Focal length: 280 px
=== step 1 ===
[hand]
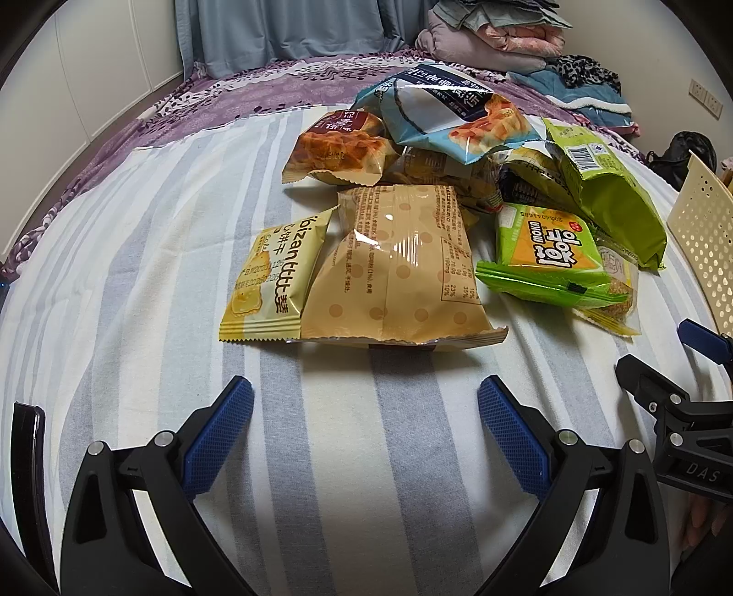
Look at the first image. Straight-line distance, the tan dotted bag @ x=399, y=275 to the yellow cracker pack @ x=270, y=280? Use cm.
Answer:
5.6 centimetres.
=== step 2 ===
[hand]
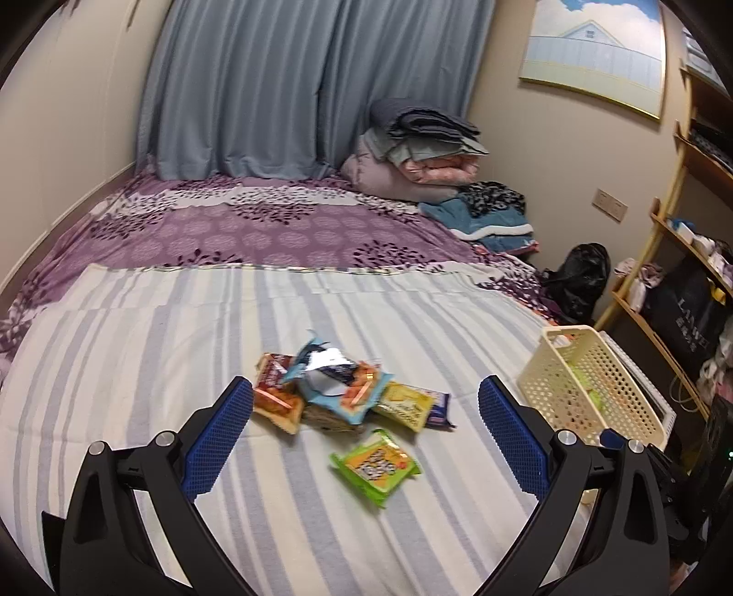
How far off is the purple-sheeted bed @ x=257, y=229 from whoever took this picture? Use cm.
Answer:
82.3 centimetres.
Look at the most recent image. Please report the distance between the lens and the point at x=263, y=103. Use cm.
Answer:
106.1 centimetres.
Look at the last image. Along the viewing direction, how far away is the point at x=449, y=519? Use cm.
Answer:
22.1 centimetres.
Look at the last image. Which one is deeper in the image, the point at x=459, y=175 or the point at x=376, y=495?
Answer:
The point at x=459, y=175.
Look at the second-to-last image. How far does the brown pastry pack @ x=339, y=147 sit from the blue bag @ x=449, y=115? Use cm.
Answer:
6.5 centimetres.
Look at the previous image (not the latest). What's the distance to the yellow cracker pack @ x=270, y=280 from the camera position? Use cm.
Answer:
11.7 centimetres.
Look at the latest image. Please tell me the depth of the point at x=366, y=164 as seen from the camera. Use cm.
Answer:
132.8 centimetres.
